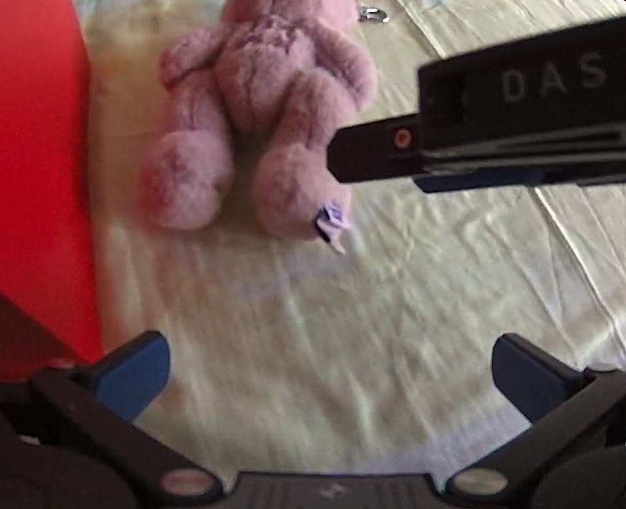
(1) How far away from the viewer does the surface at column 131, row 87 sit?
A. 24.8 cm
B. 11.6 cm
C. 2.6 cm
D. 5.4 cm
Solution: A
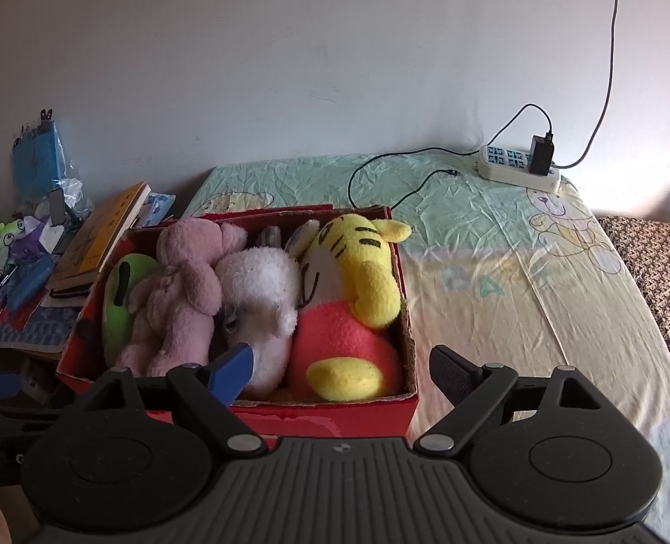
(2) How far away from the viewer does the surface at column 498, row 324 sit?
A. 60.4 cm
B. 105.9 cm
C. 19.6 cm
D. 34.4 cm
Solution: D
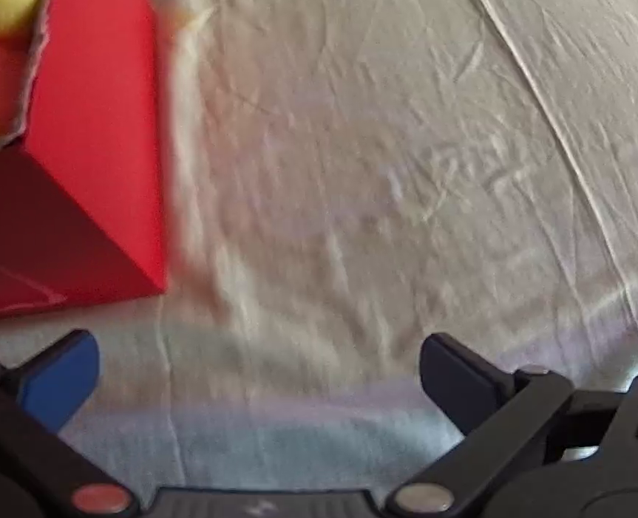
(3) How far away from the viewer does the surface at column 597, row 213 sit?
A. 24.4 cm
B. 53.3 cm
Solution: A
